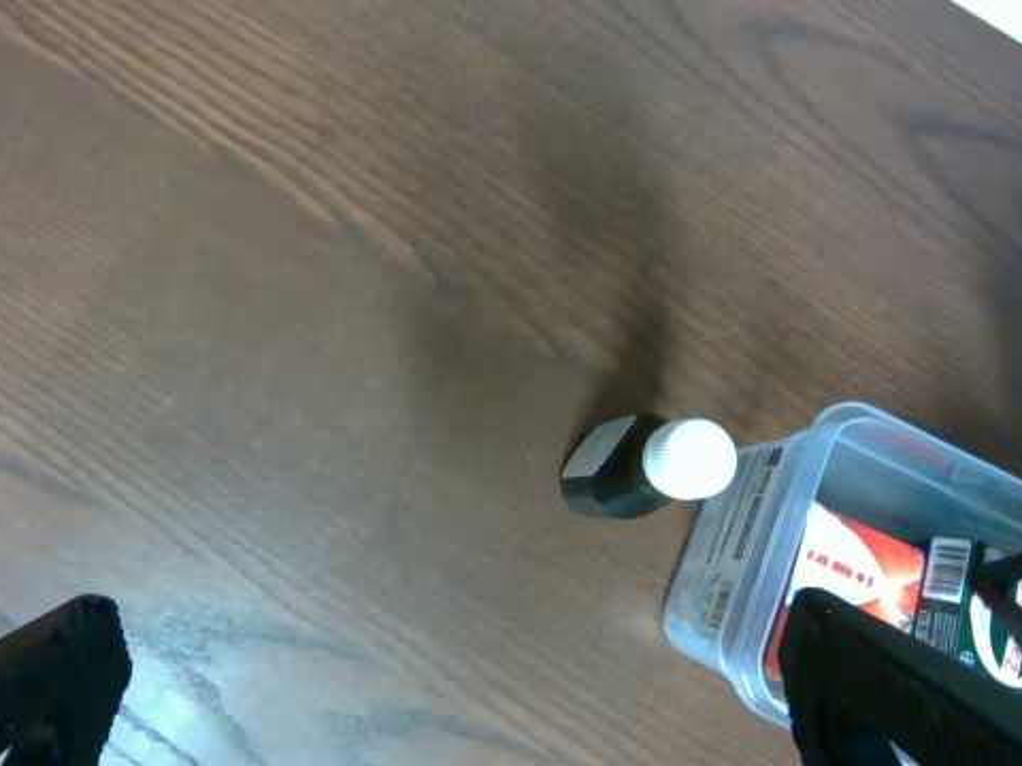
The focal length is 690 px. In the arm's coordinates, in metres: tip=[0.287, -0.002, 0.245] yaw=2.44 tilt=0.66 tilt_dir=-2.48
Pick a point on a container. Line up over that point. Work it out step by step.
Container: pixel (865, 467)
Going straight down, the gripper lands at: (356, 544)
Offset right in the image ≈ 0.231 m
Offset up in the image ≈ 0.037 m
Image right, in the arm's axes = (cos(yaw), sin(yaw)) = (cos(2.44), sin(2.44)) = (-0.764, 0.645)
Image up, in the arm's axes = (-sin(yaw), cos(yaw)) = (-0.645, -0.764)
Move = offset right * image right + offset up * image up = 0.231 * (-0.764, 0.645) + 0.037 * (-0.645, -0.764) = (-0.200, 0.121) m
New position = tip + move = (0.287, -0.002) + (-0.200, 0.121) = (0.087, 0.119) m
Length of the move = sqrt((-0.200)^2 + 0.121^2) = 0.234 m
Lined up before the move (within 0.02 m)? 0.234 >= 0.02, so no
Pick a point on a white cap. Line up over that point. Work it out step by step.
White cap: pixel (690, 447)
Going straight down, the gripper lands at: (356, 544)
Offset right in the image ≈ 0.117 m
Offset up in the image ≈ 0.040 m
Image right, in the arm's axes = (cos(yaw), sin(yaw)) = (cos(2.44), sin(2.44)) = (-0.764, 0.645)
Image up, in the arm's axes = (-sin(yaw), cos(yaw)) = (-0.645, -0.764)
Move = offset right * image right + offset up * image up = 0.117 * (-0.764, 0.645) + 0.040 * (-0.645, -0.764) = (-0.115, 0.045) m
New position = tip + move = (0.287, -0.002) + (-0.115, 0.045) = (0.172, 0.043) m
Length of the move = sqrt((-0.115)^2 + 0.045^2) = 0.123 m
Lined up before the move (within 0.02 m)? 0.123 >= 0.02, so no
